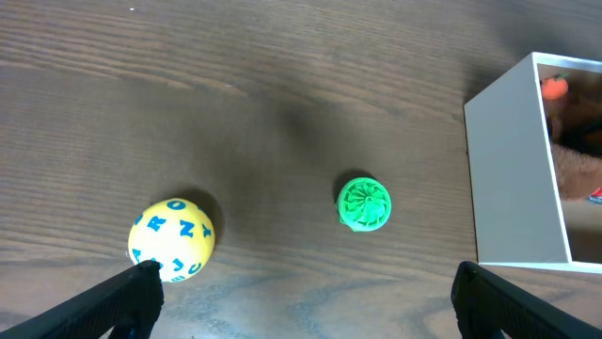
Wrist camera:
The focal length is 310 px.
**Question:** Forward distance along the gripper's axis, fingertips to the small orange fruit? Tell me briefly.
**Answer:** 9.2 inches more.

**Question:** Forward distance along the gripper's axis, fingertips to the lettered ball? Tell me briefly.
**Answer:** 4.4 inches more.

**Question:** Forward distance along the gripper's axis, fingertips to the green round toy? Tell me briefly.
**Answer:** 7.1 inches more.

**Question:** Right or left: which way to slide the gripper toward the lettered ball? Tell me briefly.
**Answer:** From what I can see, left.

